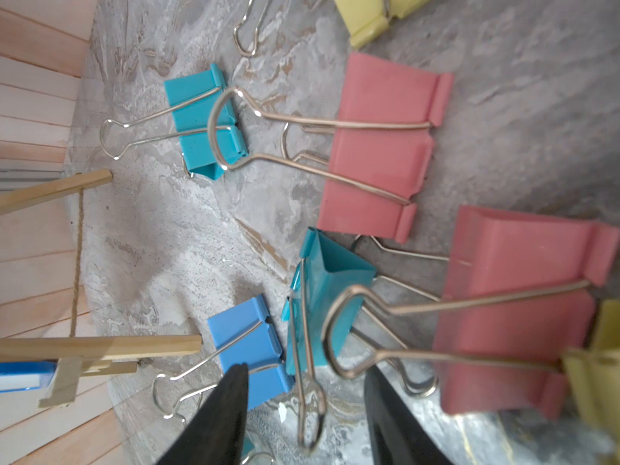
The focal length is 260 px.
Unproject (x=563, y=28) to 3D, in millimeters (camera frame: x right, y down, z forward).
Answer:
(62, -47, 64)

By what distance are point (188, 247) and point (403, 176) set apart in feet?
0.567

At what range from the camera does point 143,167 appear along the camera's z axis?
0.232 m

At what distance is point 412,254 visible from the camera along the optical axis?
3.73 inches

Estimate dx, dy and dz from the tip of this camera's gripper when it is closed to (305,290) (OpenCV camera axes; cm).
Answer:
(-0.1, -2.8, 1.1)

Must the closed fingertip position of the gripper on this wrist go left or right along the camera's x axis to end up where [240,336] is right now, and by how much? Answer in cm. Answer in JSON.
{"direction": "left", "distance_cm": 3.8}

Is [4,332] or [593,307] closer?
[593,307]

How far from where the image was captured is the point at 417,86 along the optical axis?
0.077m

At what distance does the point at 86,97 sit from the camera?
0.315 metres

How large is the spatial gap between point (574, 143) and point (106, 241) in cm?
43.6

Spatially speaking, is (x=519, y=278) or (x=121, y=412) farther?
(x=121, y=412)

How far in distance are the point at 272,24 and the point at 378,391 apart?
0.145m

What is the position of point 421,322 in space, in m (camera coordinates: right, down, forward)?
(0.041, 0.031, 0.097)

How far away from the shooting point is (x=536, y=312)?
0.211 ft

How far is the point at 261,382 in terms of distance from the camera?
0.458ft

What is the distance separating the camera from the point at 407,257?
0.097 meters

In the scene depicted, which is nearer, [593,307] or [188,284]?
[593,307]

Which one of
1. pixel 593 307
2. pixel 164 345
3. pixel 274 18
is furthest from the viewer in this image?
pixel 164 345

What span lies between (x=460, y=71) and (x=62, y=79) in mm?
513

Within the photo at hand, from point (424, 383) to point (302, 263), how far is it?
0.207 feet

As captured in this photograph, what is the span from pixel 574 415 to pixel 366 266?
0.222ft

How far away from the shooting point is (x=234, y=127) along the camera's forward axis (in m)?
0.136

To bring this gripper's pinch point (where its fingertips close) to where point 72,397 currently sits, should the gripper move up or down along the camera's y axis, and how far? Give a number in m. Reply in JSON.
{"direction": "down", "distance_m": 0.036}

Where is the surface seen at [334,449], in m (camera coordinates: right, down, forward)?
(0.012, 0.103, 0.133)

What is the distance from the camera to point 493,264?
6.3 centimetres

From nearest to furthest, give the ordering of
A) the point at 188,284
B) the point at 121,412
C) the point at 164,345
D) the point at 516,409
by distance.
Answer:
the point at 516,409 < the point at 164,345 < the point at 188,284 < the point at 121,412

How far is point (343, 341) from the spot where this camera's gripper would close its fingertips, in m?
0.023
